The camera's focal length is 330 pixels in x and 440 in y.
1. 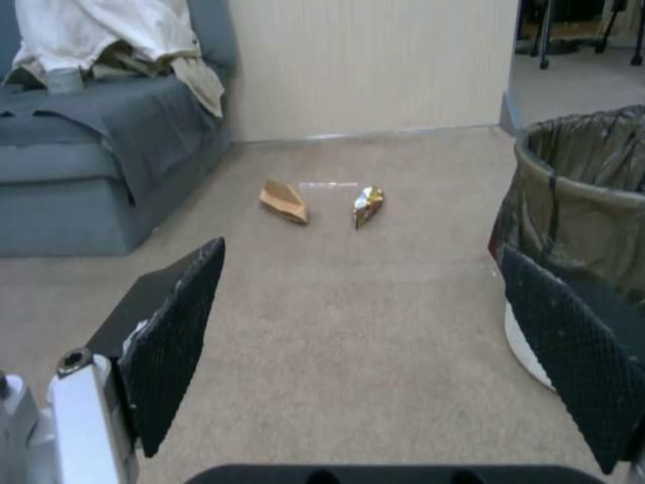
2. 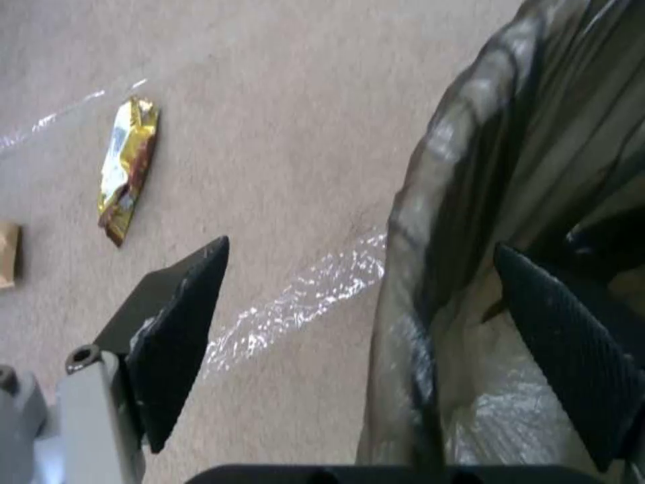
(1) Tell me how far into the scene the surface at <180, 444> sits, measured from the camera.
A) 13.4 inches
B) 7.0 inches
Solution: A)
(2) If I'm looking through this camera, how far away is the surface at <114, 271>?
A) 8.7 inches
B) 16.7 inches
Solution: B)
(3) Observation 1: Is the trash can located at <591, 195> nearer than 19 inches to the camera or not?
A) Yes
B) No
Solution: A)
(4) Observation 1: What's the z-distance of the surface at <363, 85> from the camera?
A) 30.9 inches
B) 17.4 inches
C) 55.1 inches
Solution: C)
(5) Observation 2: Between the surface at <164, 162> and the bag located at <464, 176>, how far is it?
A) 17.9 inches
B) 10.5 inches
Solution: A)
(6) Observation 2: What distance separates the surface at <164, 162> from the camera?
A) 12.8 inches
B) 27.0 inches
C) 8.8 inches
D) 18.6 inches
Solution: D)
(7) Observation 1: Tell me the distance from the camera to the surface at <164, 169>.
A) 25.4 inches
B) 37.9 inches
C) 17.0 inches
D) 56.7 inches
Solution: B)
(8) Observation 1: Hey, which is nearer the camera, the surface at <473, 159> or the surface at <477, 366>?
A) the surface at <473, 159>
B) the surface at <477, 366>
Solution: B)
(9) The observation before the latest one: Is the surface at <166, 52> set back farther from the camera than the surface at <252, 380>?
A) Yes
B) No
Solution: A)
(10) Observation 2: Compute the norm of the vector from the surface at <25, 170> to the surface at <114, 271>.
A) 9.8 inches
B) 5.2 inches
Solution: A)
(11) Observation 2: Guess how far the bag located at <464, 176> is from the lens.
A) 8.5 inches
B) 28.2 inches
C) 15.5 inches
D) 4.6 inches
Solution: D)
